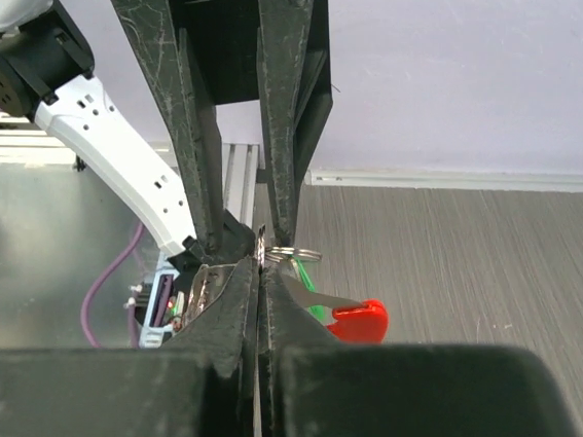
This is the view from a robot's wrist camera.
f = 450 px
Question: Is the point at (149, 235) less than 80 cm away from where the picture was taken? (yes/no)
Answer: yes

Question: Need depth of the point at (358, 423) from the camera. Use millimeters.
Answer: Somewhere near 32 mm.

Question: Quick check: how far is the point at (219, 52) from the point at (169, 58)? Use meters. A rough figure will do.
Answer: Just about 0.04 m.

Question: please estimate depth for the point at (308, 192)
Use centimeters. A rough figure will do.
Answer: Estimated at 71 cm.

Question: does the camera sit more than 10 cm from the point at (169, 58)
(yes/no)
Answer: yes

